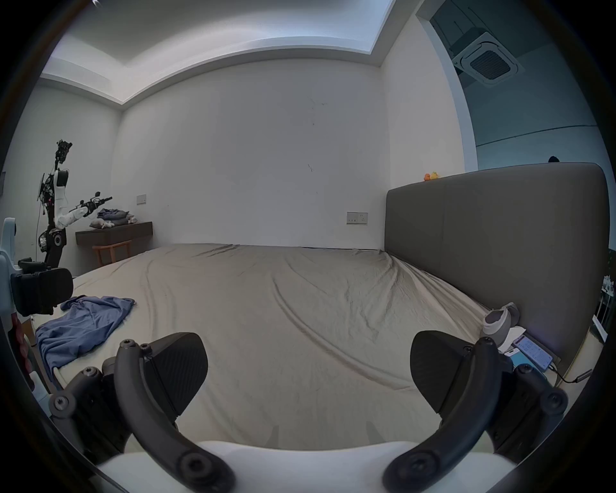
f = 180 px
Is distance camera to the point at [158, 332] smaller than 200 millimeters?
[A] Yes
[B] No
[B]
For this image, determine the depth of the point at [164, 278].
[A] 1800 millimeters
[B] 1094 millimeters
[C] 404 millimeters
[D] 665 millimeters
[D]
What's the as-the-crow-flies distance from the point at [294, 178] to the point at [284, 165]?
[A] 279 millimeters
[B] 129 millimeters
[B]
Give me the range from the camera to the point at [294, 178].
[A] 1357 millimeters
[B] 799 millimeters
[A]
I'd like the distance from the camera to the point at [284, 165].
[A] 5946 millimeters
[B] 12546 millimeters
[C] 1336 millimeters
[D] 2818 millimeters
[C]
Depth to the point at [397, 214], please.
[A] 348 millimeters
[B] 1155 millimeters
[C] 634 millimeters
[B]
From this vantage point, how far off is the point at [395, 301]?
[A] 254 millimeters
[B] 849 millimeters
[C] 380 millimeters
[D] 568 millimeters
[D]
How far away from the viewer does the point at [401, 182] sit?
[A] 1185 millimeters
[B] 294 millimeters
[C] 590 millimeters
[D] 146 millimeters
[A]
